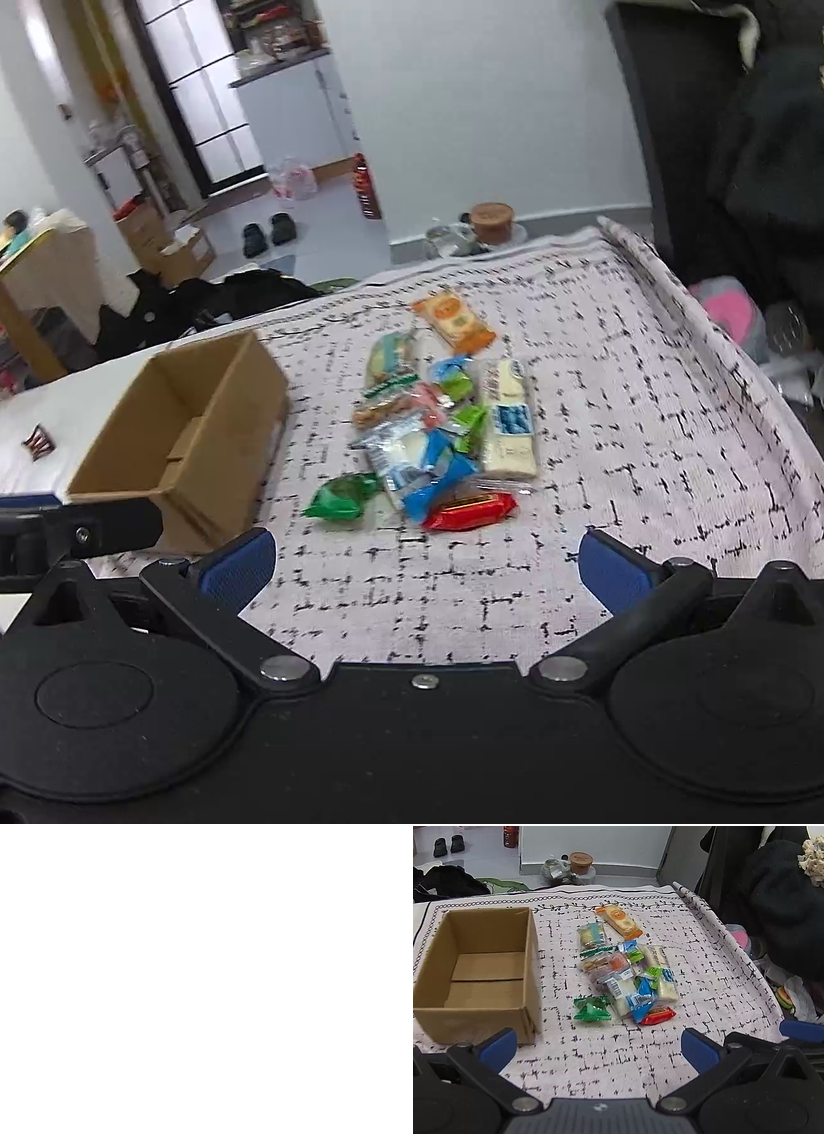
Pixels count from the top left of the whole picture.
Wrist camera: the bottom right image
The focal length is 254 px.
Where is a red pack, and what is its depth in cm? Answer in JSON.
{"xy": [657, 1015], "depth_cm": 37.3}
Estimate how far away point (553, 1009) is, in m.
0.373
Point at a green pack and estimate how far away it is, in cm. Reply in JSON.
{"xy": [592, 1009], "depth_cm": 34.9}
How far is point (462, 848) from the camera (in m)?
1.504
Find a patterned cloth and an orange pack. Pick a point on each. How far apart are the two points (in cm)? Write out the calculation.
Patterned cloth: pixel (602, 1066), depth ≈ 32.4 cm
Orange pack: pixel (619, 921), depth ≈ 49.3 cm
Offset across the image ≈ 22.8 cm
Depth offset = 49.3 − 32.4 = 16.9 cm
Straight-line distance = √(offset across the image² + depth offset²) = √(22.8² + 16.9²) = 28.4 cm
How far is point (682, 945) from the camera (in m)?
0.504
